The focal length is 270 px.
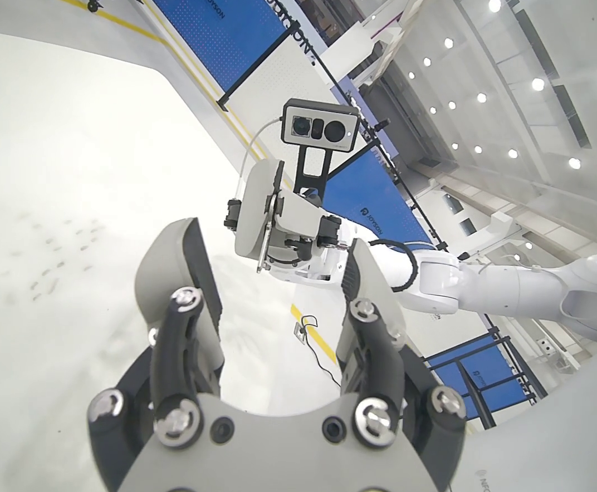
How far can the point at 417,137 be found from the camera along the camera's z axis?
6874 millimetres

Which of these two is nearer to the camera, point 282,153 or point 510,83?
point 282,153

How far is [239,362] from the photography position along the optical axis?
361mm

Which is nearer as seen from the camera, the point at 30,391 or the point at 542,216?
the point at 30,391

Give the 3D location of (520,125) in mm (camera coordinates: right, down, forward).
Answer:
(4088, -2211, 4815)

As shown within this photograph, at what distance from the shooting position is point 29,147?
0.247m

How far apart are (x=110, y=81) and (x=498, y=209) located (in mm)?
7122

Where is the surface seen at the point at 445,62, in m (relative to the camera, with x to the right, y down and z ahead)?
(3.020, -3.766, 5.365)

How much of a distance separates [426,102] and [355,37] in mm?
2351

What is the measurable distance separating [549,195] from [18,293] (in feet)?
23.476

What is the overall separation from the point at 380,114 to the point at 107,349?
7.877 meters

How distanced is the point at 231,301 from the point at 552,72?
571.9 cm

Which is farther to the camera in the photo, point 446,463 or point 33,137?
point 33,137

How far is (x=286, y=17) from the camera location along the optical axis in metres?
2.345

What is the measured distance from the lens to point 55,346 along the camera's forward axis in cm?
19.4

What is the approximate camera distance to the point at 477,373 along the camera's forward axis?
2.931m

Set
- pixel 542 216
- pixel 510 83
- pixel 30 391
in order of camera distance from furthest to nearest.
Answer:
pixel 542 216
pixel 510 83
pixel 30 391

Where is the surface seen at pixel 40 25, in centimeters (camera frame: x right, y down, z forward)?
(-141.8, -122.1, 125.0)

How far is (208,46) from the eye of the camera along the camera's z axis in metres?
2.510

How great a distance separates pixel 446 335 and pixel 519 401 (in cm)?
101.6

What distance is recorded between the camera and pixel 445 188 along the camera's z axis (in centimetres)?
641.4

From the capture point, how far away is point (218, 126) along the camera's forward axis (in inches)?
100.11

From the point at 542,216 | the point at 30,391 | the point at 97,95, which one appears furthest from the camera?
the point at 542,216
